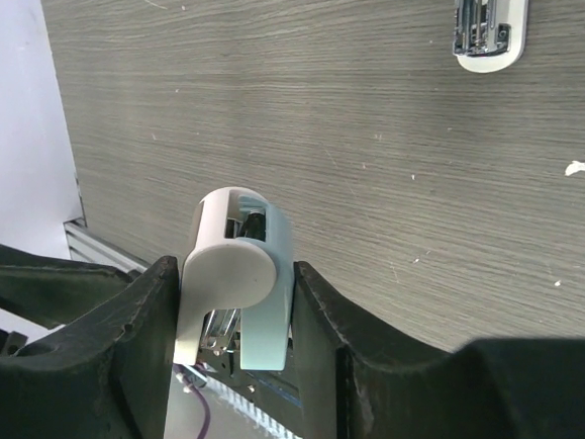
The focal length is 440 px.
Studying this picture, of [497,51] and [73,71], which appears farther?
[73,71]

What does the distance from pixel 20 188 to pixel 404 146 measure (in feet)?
1.967

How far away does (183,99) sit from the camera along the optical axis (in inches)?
15.66

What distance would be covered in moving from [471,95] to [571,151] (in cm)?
5.4

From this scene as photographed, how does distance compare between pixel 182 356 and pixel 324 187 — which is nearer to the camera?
pixel 182 356

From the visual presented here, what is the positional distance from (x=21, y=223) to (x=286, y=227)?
0.662 meters

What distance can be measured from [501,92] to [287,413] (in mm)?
347

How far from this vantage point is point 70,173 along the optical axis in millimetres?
684

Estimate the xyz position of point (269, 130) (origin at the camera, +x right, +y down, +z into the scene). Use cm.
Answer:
(-1.9, -6.9, 34.3)

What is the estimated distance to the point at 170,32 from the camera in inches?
14.95

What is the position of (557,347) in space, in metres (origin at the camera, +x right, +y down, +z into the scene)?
(0.020, 0.010, 0.036)

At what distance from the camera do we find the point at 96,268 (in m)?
0.176

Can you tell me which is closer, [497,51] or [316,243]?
[497,51]

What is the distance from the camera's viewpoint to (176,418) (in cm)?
62.7

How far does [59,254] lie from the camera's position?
70.8cm

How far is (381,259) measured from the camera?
1.031ft

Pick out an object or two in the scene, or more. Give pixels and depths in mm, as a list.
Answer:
- stapler (266, 222): 129 mm

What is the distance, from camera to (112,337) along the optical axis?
0.251 ft
